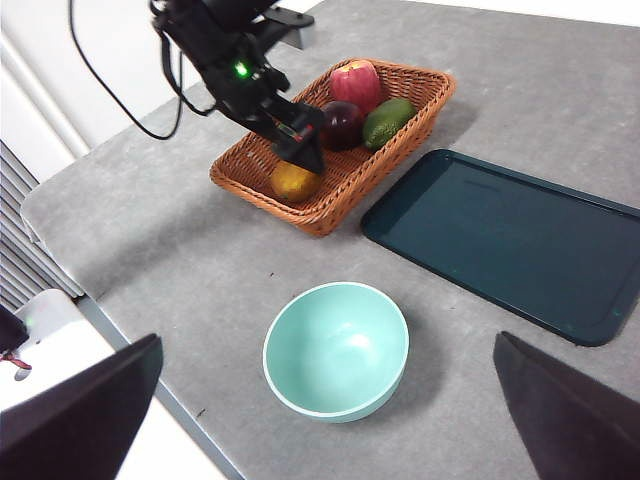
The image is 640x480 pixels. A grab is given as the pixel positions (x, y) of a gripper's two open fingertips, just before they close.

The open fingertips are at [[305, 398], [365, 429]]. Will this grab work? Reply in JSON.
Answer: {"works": false, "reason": "too_narrow"}

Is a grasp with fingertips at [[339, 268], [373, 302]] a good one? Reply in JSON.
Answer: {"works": false, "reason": "finger_hits_object"}

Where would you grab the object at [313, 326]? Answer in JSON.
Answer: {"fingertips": [[265, 398], [338, 363]]}

